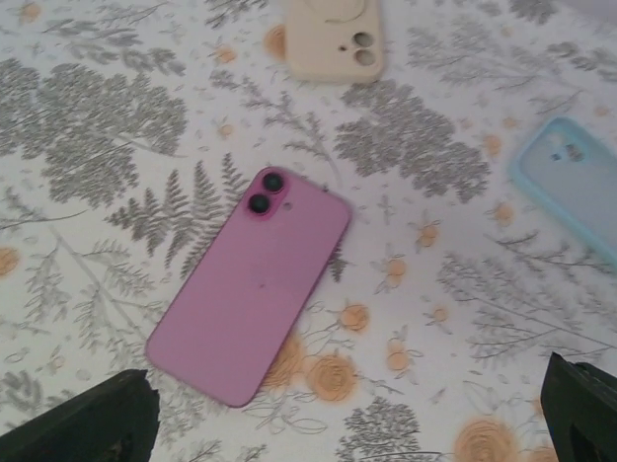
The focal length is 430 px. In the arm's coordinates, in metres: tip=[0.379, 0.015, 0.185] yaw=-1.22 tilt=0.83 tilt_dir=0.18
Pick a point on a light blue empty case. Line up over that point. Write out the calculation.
Light blue empty case: at (607, 202)
Going straight down, the gripper lands at: (308, 399)
Error right in the image ≈ 0.225 m
Error up in the image ≈ 0.144 m
Image right, in the arm's axes = (cos(yaw), sin(yaw)) = (cos(-1.22), sin(-1.22)) = (0.344, -0.939)
Image up, in the arm's axes = (-sin(yaw), cos(yaw)) = (0.939, 0.344)
Move = error right * image right + error up * image up = 0.225 * (0.344, -0.939) + 0.144 * (0.939, 0.344) = (0.213, -0.162) m
Goal = tip + move = (0.379, 0.015) + (0.213, -0.162) = (0.592, -0.147) m
Distance to move = sqrt(0.213^2 + (-0.162)^2) = 0.268 m
Already lined up (within 0.02 m)? 0.268 >= 0.02, so no
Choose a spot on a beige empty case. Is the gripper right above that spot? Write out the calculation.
Beige empty case: at (335, 37)
Going straight down, the gripper lands at: (308, 399)
Error right in the image ≈ 0.008 m
Error up in the image ≈ 0.266 m
Image right, in the arm's axes = (cos(yaw), sin(yaw)) = (cos(-1.22), sin(-1.22)) = (0.344, -0.939)
Image up, in the arm's axes = (-sin(yaw), cos(yaw)) = (0.939, 0.344)
Move = error right * image right + error up * image up = 0.008 * (0.344, -0.939) + 0.266 * (0.939, 0.344) = (0.253, 0.084) m
Goal = tip + move = (0.379, 0.015) + (0.253, 0.084) = (0.632, 0.099) m
Distance to move = sqrt(0.253^2 + 0.084^2) = 0.267 m
Lined up (within 0.02 m)? 0.267 >= 0.02, so no
